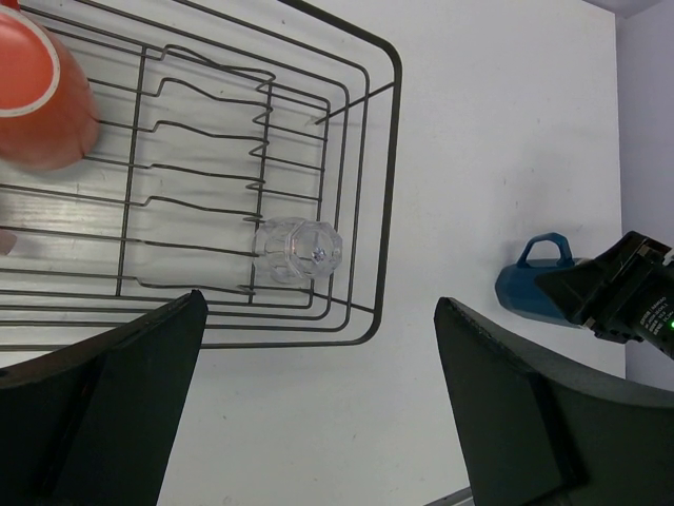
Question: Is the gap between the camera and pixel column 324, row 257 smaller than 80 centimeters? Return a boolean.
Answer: true

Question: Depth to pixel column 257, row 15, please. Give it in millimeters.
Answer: about 402 millimeters

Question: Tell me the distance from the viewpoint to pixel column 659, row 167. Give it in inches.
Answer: about 27.1 inches

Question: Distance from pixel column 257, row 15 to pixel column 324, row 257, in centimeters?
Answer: about 25.5 centimeters

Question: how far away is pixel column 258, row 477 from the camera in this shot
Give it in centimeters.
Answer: about 40.5 centimeters

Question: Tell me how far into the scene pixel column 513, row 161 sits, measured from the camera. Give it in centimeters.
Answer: about 57.4 centimeters

